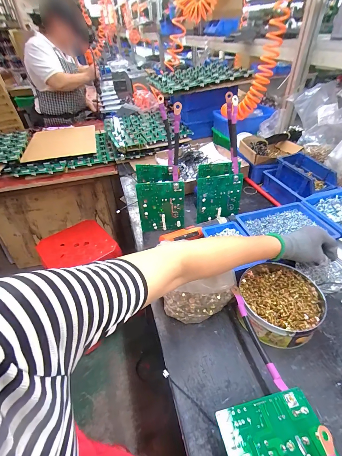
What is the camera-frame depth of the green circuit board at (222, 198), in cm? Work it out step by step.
Opposite edges: (242, 173), (197, 223)
Physical span parallel to the image plane ≈ 18.1 cm
Span in pixels = √((242 − 197)² + (223 − 173)²) = 67 px
Focal length ≈ 240 px
Depth = focal length × physical span / span in pixels = 240 × 18.1 / 67 = 64.8 cm
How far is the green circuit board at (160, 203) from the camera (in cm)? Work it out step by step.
Opposite edges: (164, 181), (164, 231)
Physical span parallel to the image plane ≈ 13.2 cm
Span in pixels = 231 − 181 = 50 px
Depth = focal length × physical span / span in pixels = 240 × 13.2 / 50 = 63.4 cm
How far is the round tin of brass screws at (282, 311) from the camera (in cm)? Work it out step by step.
Opposite edges: (243, 301), (326, 302)
Physical span parallel to the image plane ≈ 16.1 cm
Span in pixels = √((326 − 243)² + (302 − 301)²) = 83 px
Depth = focal length × physical span / span in pixels = 240 × 16.1 / 83 = 46.6 cm
